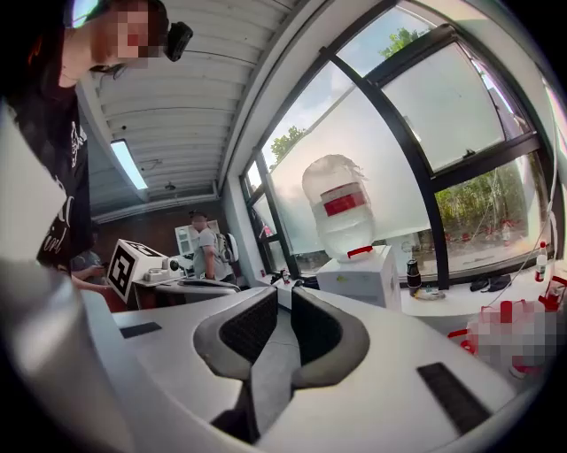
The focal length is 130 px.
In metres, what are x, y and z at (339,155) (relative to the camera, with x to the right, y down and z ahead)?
(0.250, -0.309, 0.547)

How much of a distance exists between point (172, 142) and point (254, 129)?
1.316 meters

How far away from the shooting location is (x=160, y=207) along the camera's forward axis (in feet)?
8.290

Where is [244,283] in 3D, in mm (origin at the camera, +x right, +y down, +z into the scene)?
(-1045, 1558, 3202)

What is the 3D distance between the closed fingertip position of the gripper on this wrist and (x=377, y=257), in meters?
0.553

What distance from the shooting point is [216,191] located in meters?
3.219

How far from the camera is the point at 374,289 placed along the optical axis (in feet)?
1.343

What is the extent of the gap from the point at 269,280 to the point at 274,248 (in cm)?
58.3

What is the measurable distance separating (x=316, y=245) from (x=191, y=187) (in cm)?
332.8

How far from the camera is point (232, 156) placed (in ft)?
7.356

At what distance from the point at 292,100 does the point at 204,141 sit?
5.073 ft

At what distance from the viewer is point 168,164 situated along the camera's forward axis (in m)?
1.892

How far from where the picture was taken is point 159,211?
2.561 meters

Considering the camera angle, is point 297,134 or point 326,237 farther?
point 297,134

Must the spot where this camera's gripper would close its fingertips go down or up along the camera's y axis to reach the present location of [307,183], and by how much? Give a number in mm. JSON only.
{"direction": "up", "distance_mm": 245}

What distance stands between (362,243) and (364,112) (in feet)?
3.393

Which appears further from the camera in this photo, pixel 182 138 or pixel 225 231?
pixel 225 231

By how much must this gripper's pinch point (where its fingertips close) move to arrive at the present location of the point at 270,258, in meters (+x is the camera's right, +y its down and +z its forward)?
(-0.274, 0.662, 2.519)

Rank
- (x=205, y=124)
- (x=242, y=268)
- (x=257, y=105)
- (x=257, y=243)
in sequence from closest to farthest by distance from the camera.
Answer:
1. (x=257, y=105)
2. (x=205, y=124)
3. (x=257, y=243)
4. (x=242, y=268)

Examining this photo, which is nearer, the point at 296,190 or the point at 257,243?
the point at 296,190

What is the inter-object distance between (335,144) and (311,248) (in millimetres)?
1176

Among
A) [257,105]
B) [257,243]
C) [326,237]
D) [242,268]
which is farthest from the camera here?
[242,268]

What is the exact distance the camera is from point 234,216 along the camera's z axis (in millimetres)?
2766

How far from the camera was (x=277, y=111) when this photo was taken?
151.5cm

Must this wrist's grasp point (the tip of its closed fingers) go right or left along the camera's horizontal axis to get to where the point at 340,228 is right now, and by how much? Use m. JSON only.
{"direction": "right", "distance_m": 0.240}

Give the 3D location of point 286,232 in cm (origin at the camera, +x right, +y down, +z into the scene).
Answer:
(2.8, 13.5, 197.6)

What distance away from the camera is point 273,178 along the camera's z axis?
1.971 meters
